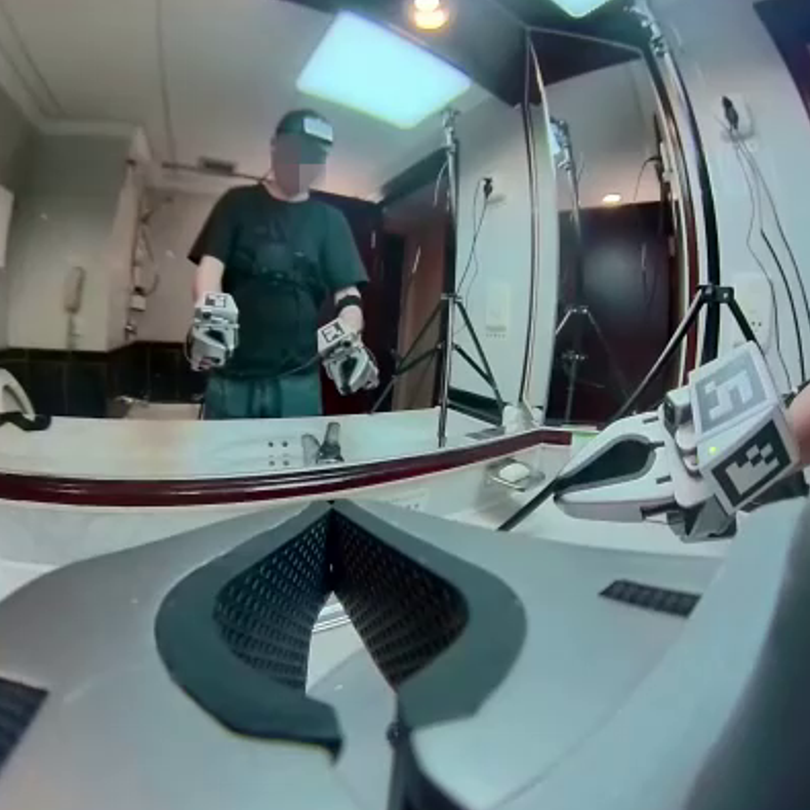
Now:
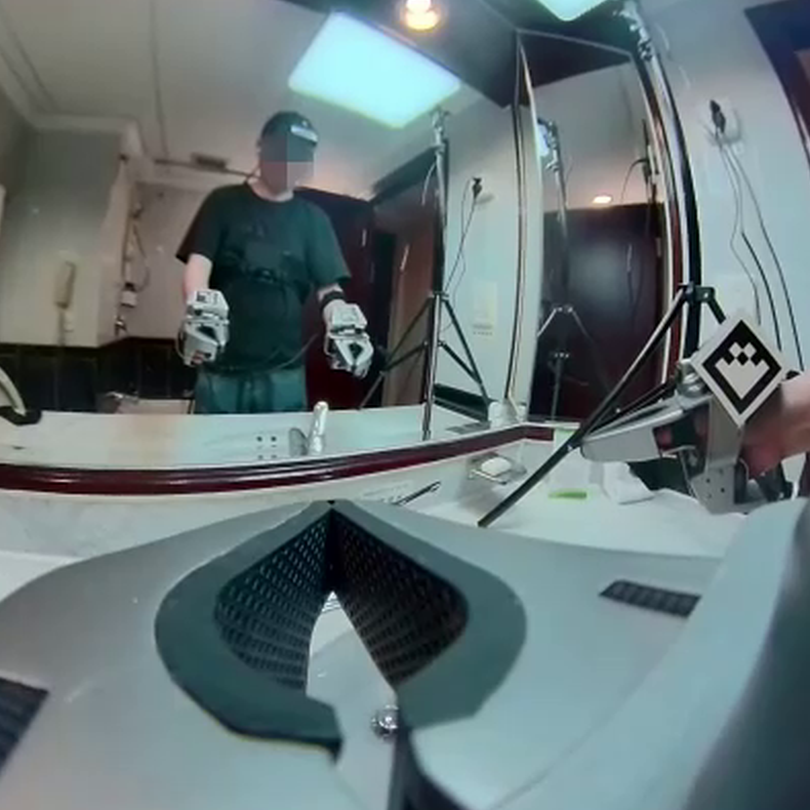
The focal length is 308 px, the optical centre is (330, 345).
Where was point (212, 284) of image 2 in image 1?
[224, 286]
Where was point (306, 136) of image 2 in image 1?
[321, 135]
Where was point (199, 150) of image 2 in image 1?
[207, 154]
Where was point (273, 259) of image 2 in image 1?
[286, 261]
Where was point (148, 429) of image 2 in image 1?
[158, 435]
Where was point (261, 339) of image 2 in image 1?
[272, 343]
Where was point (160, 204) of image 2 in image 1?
[169, 207]
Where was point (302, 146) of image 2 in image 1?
[316, 147]
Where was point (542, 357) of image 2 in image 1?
[557, 359]
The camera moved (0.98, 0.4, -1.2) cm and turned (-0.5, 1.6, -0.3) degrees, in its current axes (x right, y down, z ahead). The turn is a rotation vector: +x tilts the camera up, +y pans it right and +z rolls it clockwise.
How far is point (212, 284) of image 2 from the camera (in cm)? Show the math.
Match in image 1: (224, 286)
Lens distortion: small
Without the rotation = (224, 286) rotated by (0.5, -1.6, 0.3) degrees = (214, 282)
Disparity in x = 214 - 212 = 2 px, too small to triangulate
Depth by eye ≈ 94.9 cm
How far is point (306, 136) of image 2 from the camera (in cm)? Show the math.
Match in image 1: (321, 135)
Lens distortion: too large to triangulate
Depth by eye ≈ 86.5 cm
